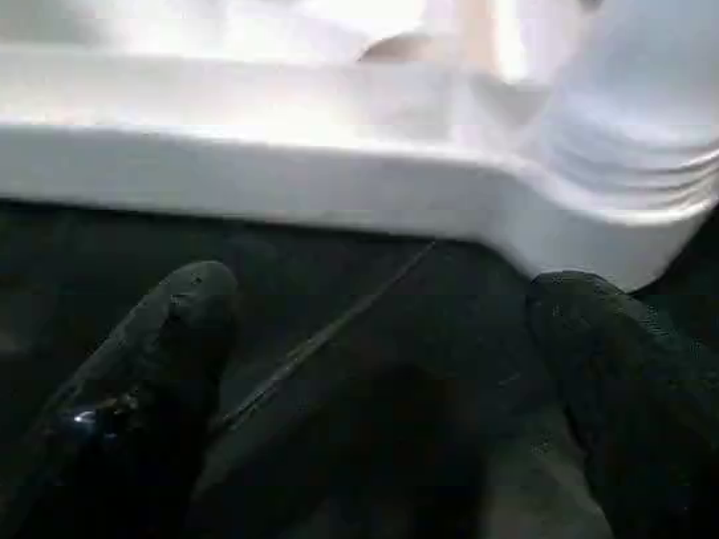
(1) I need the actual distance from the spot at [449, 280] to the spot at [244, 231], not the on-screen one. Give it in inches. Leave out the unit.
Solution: 2.7
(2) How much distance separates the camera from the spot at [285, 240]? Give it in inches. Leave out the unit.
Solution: 6.9
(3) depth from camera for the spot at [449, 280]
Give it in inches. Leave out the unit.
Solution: 6.6
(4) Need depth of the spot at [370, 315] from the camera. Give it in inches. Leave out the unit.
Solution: 6.3
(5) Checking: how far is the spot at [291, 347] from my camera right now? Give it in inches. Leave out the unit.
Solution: 6.1
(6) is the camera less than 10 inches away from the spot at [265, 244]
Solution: Yes
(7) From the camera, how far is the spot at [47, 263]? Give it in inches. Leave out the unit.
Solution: 6.9
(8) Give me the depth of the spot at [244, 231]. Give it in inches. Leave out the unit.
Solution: 6.9
